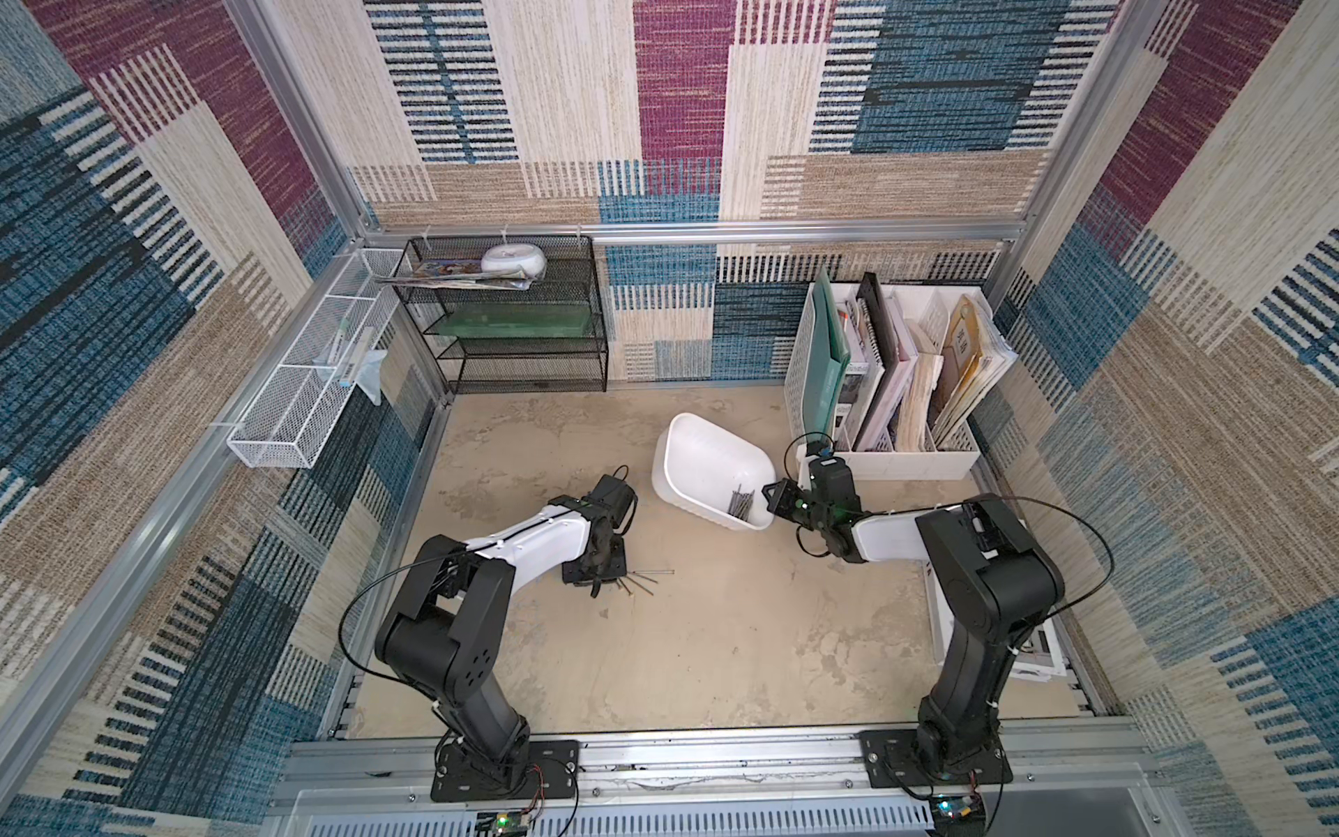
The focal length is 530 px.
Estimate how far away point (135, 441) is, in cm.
55.4
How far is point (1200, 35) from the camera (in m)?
0.658
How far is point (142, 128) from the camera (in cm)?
56.6
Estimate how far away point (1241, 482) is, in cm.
62.1
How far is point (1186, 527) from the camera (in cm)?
69.0
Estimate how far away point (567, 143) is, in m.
0.844
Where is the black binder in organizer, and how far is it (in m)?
(870, 294), 0.943 m
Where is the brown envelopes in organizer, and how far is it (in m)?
(978, 357), 0.907 m
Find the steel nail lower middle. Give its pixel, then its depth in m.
(672, 621), 0.894 m
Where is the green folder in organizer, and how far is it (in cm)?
(827, 353), 84.0 cm
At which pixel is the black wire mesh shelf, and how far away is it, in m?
(497, 314), 1.089 m
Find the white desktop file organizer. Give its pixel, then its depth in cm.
(885, 383), 86.9 cm
